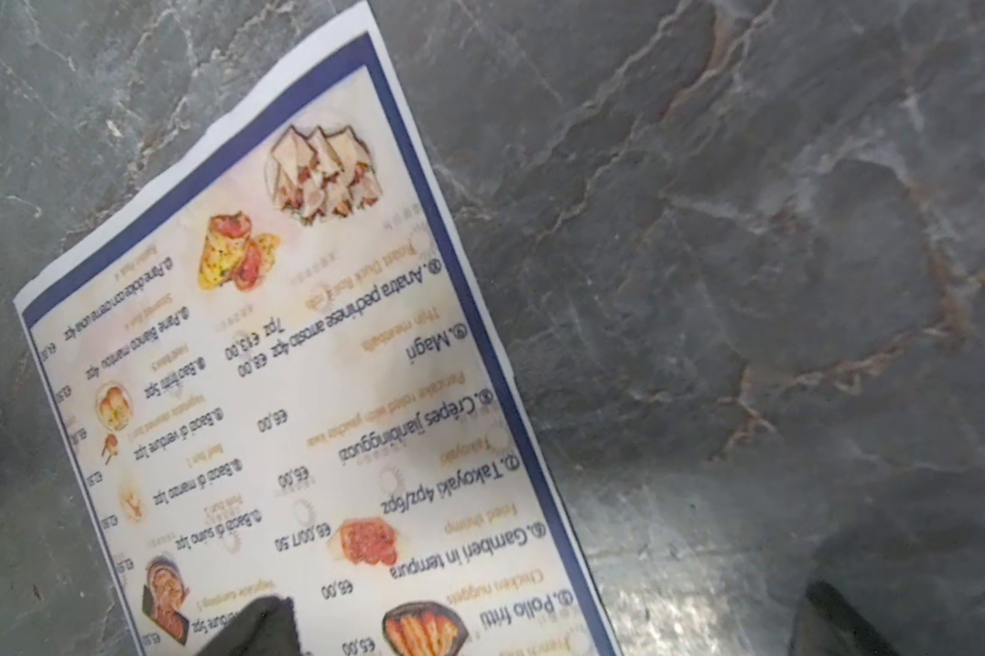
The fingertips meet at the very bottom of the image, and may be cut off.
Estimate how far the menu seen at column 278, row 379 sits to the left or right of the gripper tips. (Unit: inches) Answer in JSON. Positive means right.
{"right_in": -2}
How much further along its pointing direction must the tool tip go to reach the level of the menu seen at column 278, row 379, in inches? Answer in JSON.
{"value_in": 2}
